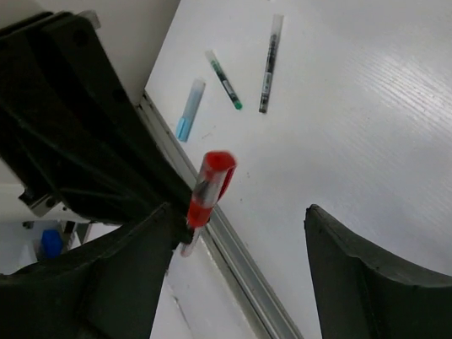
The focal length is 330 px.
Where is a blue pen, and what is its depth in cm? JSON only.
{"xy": [197, 89], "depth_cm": 59.8}
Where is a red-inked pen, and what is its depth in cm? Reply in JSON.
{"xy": [218, 166], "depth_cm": 12.0}
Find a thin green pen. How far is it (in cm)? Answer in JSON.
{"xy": [211, 56], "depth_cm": 57.8}
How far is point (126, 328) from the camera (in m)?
0.096
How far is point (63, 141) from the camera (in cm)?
15.4
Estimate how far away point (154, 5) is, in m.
0.693
